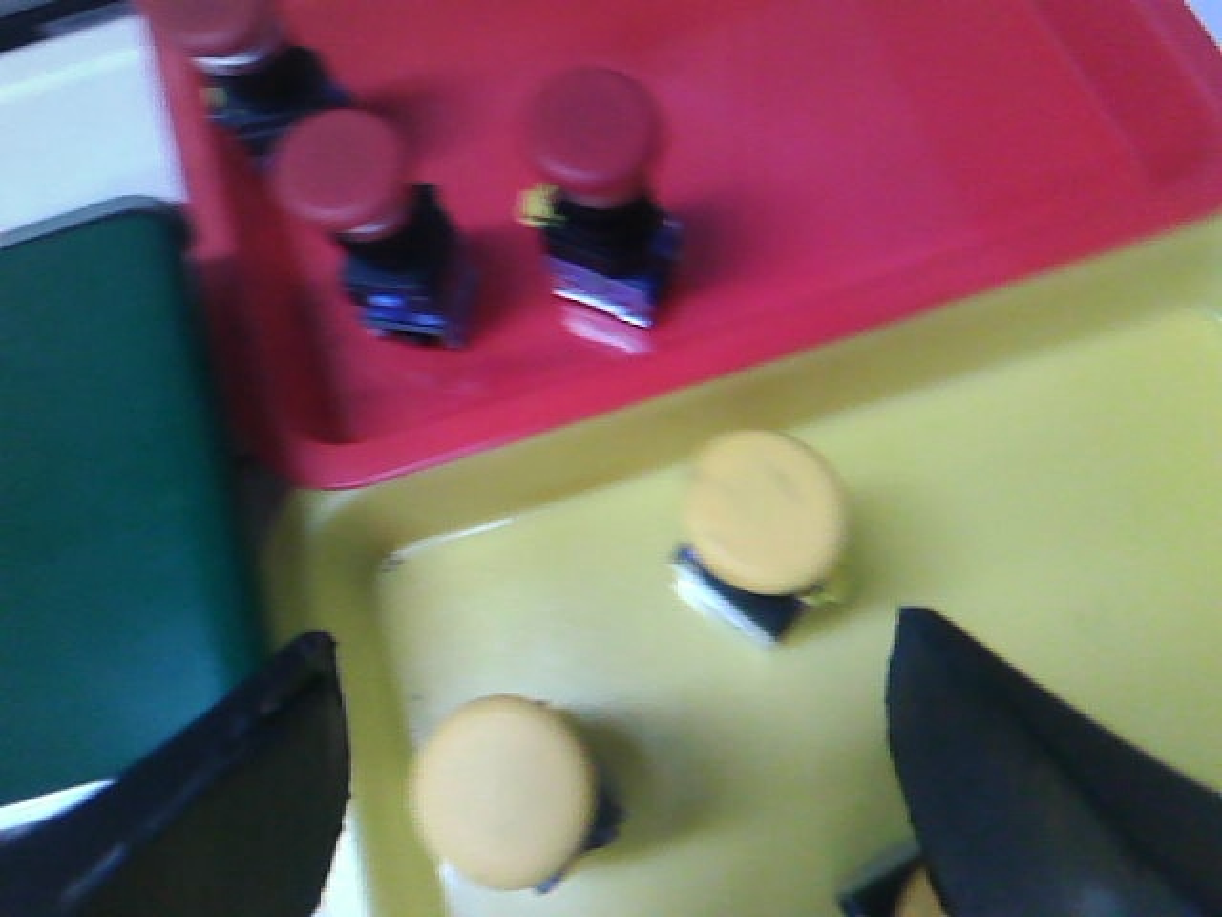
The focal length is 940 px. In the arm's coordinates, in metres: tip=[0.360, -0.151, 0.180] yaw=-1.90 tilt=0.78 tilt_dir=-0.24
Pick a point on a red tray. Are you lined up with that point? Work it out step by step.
Red tray: at (875, 161)
Going straight down, the gripper lands at: (681, 787)
Gap right in the image ≈ 0.079 m
Gap up in the image ≈ 0.202 m
Image right, in the arm's axes = (cos(yaw), sin(yaw)) = (cos(-1.90), sin(-1.90)) = (-0.323, -0.946)
Image up, in the arm's axes = (-sin(yaw), cos(yaw)) = (0.946, -0.323)
Move = gap right × image right + gap up × image up = 0.079 × (-0.323, -0.946) + 0.202 × (0.946, -0.323) = (0.166, -0.140) m
Goal = tip + move = (0.360, -0.151) + (0.166, -0.140) = (0.526, -0.291) m
Length of the move = √(0.166² + (-0.140)²) = 0.217 m
Lined up (within 0.02 m)? 0.217 ≥ 0.02, so no
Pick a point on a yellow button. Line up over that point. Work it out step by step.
Yellow button: at (503, 791)
Going straight down, the gripper lands at: (681, 787)
Gap right in the image ≈ -0.034 m
Gap up in the image ≈ -0.005 m
Image right, in the arm's axes = (cos(yaw), sin(yaw)) = (cos(-1.90), sin(-1.90)) = (-0.323, -0.946)
Image up, in the arm's axes = (-sin(yaw), cos(yaw)) = (0.946, -0.323)
Move = gap right × image right + gap up × image up = -0.034 × (-0.323, -0.946) + (-0.005) × (0.946, -0.323) = (0.006, 0.034) m
Goal = tip + move = (0.360, -0.151) + (0.006, 0.034) = (0.366, -0.117) m
Length of the move = √(0.006² + 0.034²) = 0.035 m
Already lined up (within 0.02 m)? 0.035 ≥ 0.02, so no
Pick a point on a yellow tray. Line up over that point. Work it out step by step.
Yellow tray: at (1020, 438)
Going straight down, the gripper lands at: (681, 787)
Gap right in the image ≈ 0.111 m
Gap up in the image ≈ 0.099 m
Image right, in the arm's axes = (cos(yaw), sin(yaw)) = (cos(-1.90), sin(-1.90)) = (-0.323, -0.946)
Image up, in the arm's axes = (-sin(yaw), cos(yaw)) = (0.946, -0.323)
Move = gap right × image right + gap up × image up = 0.111 × (-0.323, -0.946) + 0.099 × (0.946, -0.323) = (0.058, -0.137) m
Goal = tip + move = (0.360, -0.151) + (0.058, -0.137) = (0.418, -0.288) m
Length of the move = √(0.058² + (-0.137)²) = 0.149 m
Already lined up (within 0.02 m)? 0.149 ≥ 0.02, so no
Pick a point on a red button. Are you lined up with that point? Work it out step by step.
Red button: at (592, 123)
Going straight down, the gripper lands at: (681, 787)
Gap right in the image ≈ -0.011 m
Gap up in the image ≈ 0.160 m
Image right, in the arm's axes = (cos(yaw), sin(yaw)) = (cos(-1.90), sin(-1.90)) = (-0.323, -0.946)
Image up, in the arm's axes = (-sin(yaw), cos(yaw)) = (0.946, -0.323)
Move = gap right × image right + gap up × image up = -0.011 × (-0.323, -0.946) + 0.160 × (0.946, -0.323) = (0.155, -0.041) m
Goal = tip + move = (0.360, -0.151) + (0.155, -0.041) = (0.515, -0.192) m
Length of the move = √(0.155² + (-0.041)²) = 0.160 m
Lined up (within 0.02 m)? 0.160 ≥ 0.02, so no
